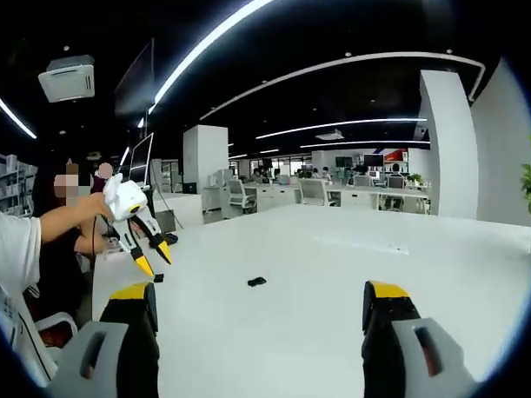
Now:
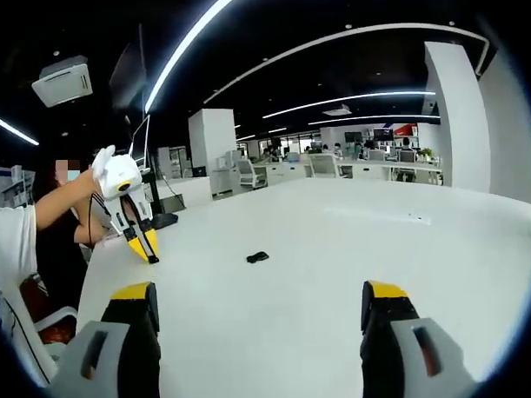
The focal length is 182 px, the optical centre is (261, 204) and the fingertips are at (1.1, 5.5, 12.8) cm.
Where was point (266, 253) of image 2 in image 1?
[263, 278]
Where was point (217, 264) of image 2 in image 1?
[220, 286]
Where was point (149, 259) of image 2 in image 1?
[155, 278]
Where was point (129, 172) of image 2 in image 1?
[138, 196]
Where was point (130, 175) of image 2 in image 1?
[140, 199]
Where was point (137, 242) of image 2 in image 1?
[144, 261]
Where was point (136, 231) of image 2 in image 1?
[143, 250]
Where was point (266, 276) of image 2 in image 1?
[264, 299]
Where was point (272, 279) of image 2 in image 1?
[269, 300]
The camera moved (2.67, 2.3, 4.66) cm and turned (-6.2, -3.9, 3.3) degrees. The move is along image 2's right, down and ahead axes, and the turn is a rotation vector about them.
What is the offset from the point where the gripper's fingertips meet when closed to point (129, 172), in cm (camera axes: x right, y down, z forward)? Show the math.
Match in image 1: (138, 196)
Lens distortion: too large to triangulate
Depth ≈ 22.5 cm
Right of the camera ≈ -20.5 cm
Down from the camera ≈ -4.9 cm
Offset = (right, down, depth) - fingertips = (-20.5, -4.9, 22.5) - (1.1, 5.5, 12.8) = (-21.6, -10.4, 9.7) cm
Would the fingertips close on that exact spot? no
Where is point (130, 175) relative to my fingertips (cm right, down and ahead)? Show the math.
Match in image 1: (140, 199)
Lens distortion: too large to triangulate
Depth ≈ 22.7 cm
Right of the camera ≈ -20.2 cm
Down from the camera ≈ -4.4 cm
Offset = (right, down, depth) - fingertips = (-20.2, -4.4, 22.7) - (1.1, 5.5, 12.8) = (-21.3, -9.9, 9.9) cm
Would the fingertips close on that exact spot? no
